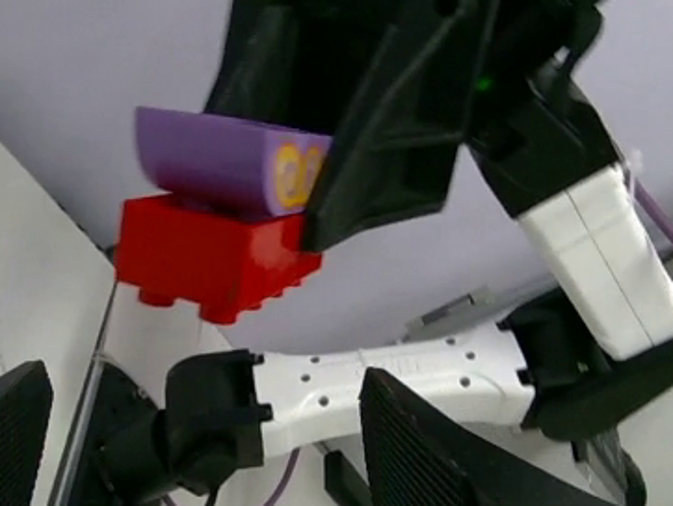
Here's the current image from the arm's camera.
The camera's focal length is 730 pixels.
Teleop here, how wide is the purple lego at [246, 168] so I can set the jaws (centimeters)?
roughly 2.0 centimeters
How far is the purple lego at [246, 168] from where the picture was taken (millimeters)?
roughly 152 millimeters
